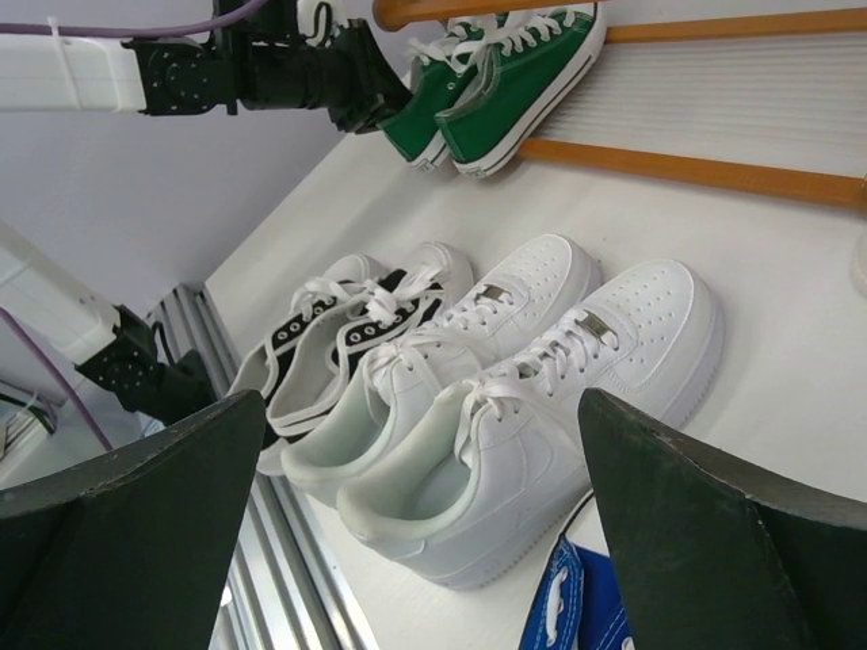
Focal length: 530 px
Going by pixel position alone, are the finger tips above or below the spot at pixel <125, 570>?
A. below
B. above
B

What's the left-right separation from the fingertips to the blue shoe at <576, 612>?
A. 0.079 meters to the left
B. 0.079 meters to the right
B

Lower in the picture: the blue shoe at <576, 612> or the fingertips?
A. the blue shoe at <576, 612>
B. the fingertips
A

